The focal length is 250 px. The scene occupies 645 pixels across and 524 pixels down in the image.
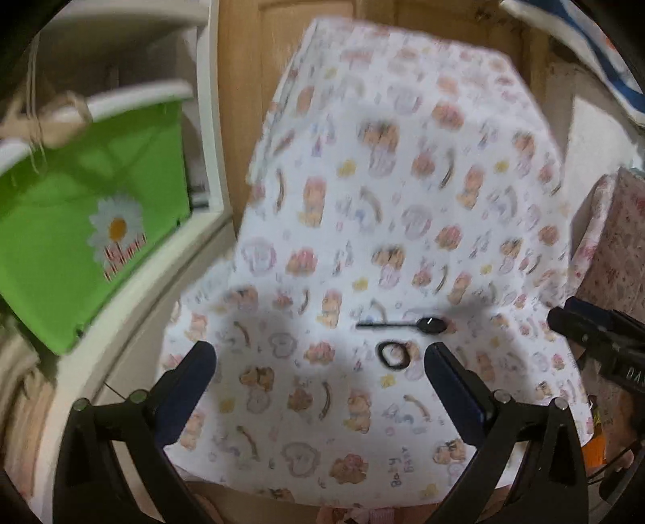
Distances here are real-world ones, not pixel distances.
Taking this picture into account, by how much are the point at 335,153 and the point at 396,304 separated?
0.19 m

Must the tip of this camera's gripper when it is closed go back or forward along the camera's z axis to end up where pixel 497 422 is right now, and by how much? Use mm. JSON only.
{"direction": "back", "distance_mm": 82}

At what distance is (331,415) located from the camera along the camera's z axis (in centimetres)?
20.6

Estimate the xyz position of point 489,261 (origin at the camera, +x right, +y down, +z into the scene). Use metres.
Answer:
(0.211, -0.013, 0.256)

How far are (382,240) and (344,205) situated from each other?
5.7 cm

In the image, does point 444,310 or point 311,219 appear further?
point 444,310

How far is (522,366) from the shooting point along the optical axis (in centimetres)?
22.6

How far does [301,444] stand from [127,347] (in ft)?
0.90

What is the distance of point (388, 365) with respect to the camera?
0.25 m

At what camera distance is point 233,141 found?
21.02 inches

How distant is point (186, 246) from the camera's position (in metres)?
0.38

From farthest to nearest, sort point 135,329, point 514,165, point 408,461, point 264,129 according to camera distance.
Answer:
point 264,129
point 135,329
point 514,165
point 408,461

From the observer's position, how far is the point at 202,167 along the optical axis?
1.452 ft

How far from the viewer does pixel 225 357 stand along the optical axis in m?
0.25

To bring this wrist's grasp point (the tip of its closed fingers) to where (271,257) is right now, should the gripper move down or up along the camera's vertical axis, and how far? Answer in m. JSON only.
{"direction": "up", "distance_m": 0.048}

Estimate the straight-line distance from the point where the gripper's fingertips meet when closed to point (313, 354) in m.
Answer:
0.14

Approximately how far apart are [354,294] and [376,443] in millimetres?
168

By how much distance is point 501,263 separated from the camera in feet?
0.84

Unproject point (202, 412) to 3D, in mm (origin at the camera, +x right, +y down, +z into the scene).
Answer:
(-117, 140, 197)

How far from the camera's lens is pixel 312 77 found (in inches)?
8.69

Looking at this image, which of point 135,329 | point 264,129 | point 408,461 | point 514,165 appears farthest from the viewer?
point 264,129

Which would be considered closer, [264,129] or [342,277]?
[342,277]

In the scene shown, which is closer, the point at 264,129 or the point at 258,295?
the point at 258,295

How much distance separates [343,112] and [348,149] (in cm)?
3.6

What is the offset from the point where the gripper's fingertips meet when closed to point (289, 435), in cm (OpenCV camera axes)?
(-2.8, 11.5, 5.9)

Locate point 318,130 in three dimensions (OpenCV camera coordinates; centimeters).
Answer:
(-0.2, -12.7, 19.7)

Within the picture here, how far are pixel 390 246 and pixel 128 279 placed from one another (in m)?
0.39
